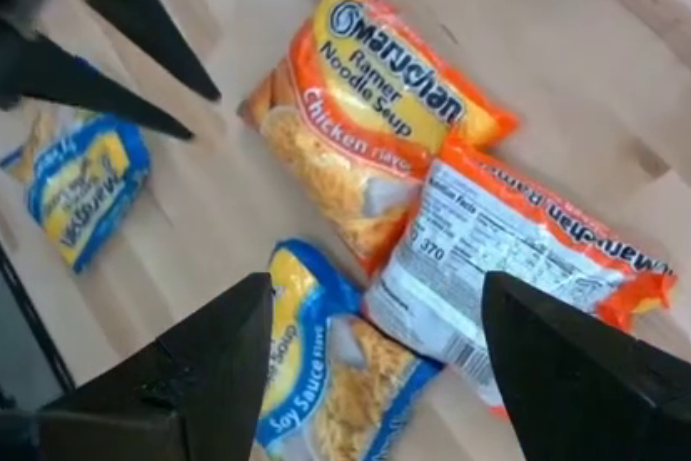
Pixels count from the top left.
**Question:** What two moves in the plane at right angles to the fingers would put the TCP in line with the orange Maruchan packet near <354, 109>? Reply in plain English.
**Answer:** Go 0.3 centimeters left and 0.6 centimeters up.

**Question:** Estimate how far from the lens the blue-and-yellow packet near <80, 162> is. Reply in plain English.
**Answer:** 40.0 centimeters.

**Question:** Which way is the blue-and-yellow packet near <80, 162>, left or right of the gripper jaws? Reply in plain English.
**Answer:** Left, I think.

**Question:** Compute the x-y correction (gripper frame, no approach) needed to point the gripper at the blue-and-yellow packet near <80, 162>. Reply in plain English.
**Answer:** Move the gripper 20.2 centimeters left and 5.1 centimeters down.

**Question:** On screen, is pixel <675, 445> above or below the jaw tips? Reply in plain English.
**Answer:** In the image, pixel <675, 445> is below the jaw tips.

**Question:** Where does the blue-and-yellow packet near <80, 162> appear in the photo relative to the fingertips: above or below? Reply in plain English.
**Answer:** The blue-and-yellow packet near <80, 162> appears above the fingertips in the photo.

